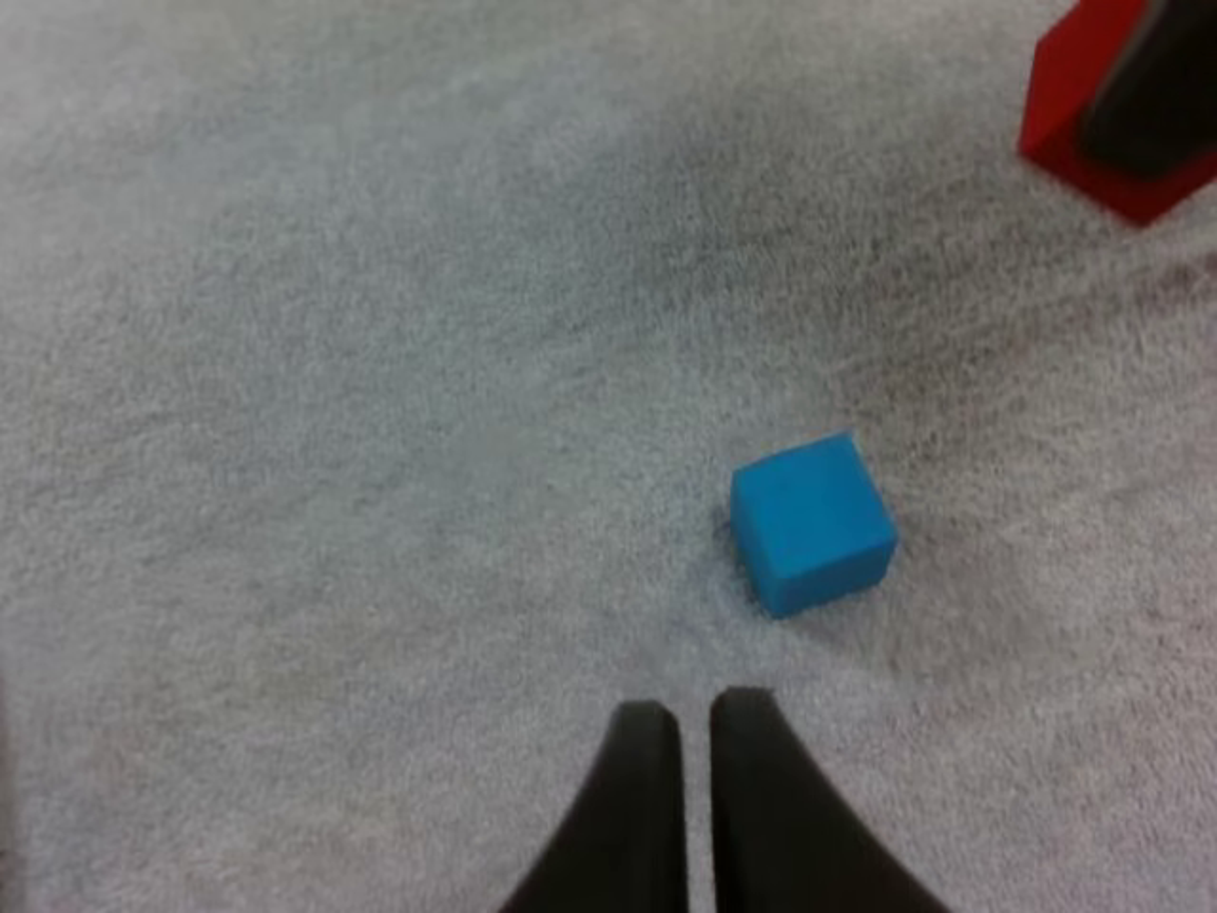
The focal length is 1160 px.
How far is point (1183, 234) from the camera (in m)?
0.39
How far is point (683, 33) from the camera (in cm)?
46.2
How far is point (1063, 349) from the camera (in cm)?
38.3
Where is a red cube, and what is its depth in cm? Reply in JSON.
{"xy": [1062, 103], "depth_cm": 23.9}
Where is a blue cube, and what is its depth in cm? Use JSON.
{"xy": [812, 524], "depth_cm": 32.4}
